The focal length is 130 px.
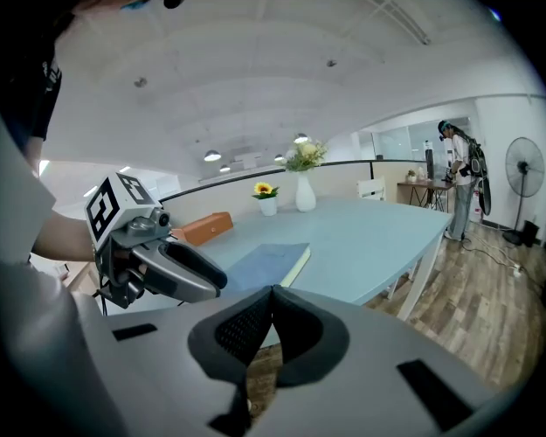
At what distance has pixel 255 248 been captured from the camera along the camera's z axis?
349mm

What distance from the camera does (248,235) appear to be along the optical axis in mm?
480

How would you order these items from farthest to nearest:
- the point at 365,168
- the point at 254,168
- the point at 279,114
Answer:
the point at 254,168, the point at 279,114, the point at 365,168

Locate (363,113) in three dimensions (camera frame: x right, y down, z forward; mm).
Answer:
(2371, -2792, 2508)

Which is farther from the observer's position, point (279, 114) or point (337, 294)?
point (279, 114)

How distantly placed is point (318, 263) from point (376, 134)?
4.447 meters

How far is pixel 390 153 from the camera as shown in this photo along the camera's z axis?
8.280 ft

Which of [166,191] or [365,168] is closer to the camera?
[365,168]

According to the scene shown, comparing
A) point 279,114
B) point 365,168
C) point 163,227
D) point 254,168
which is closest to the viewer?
point 163,227

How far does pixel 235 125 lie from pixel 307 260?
4.677 meters

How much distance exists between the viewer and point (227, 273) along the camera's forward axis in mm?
256

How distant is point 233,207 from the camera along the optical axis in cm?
85.5

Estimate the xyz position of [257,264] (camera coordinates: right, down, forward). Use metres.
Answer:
(-0.034, 0.097, 0.269)

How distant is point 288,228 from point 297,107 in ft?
15.744

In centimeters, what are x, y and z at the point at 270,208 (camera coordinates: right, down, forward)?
(-1.4, -5.3, 69.2)

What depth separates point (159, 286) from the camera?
95 mm

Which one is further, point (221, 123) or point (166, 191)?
point (166, 191)

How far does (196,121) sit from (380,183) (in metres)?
4.465

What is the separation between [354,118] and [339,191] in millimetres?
3647

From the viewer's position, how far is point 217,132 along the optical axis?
3.582 m

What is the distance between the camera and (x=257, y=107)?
10.380 feet

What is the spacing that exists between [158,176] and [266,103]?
4203mm

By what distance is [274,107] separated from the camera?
3302mm
